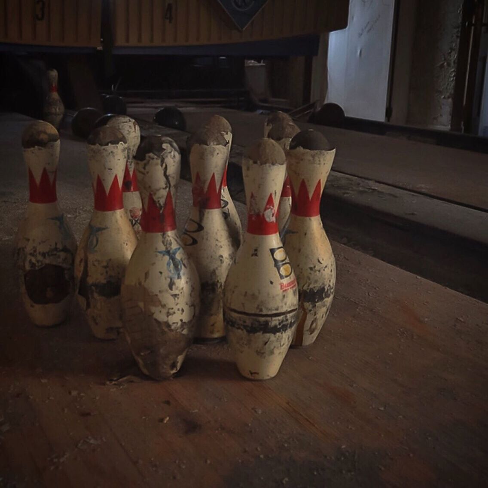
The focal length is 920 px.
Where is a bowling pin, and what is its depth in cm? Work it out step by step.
Position in the image: (158, 268)
Edges: (157, 135), (160, 377)
Size in pixels = √((160 - 157)² + (377 - 135)²) = 242 px
True size ≈ 39.2 cm
Depth = focal length × true size / size in pixels = 920 × 39.2 / 242 = 149.0 cm
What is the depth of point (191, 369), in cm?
159.2
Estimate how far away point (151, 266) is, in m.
1.480
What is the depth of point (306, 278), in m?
1.600
